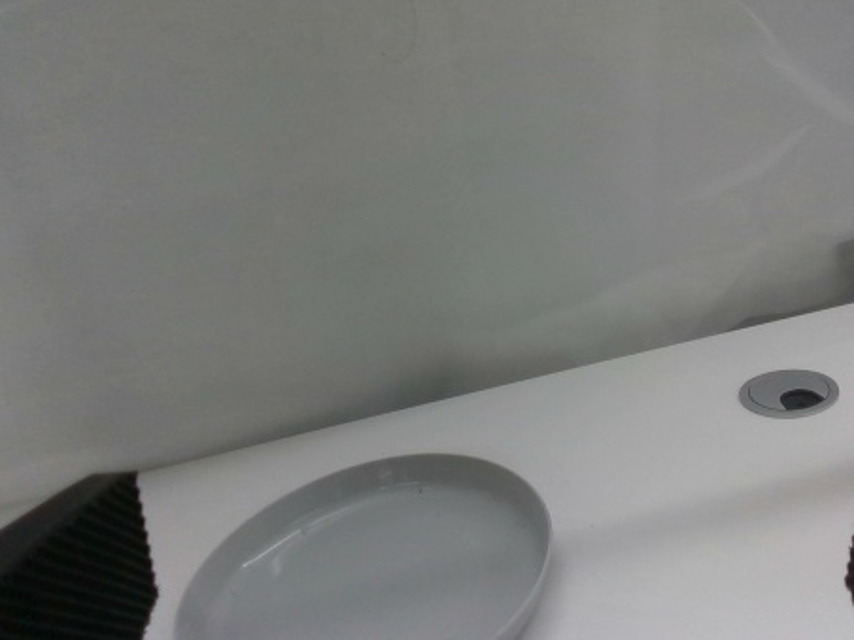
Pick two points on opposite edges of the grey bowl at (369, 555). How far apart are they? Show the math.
Actual size ≈ 18.0 cm
Edge pixels: (220, 546), (548, 546)
Size in pixels = 548 - 220 = 328 px
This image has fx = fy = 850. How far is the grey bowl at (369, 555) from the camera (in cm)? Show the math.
Depth = focal length * actual size / size in pixels = 850 * 18.0 / 328 = 46.6 cm
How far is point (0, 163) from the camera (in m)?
0.54
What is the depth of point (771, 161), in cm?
62.7
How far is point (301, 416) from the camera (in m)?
0.63
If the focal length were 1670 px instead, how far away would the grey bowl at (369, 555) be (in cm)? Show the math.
Depth = focal length * actual size / size in pixels = 1670 * 18.0 / 328 = 91.6 cm
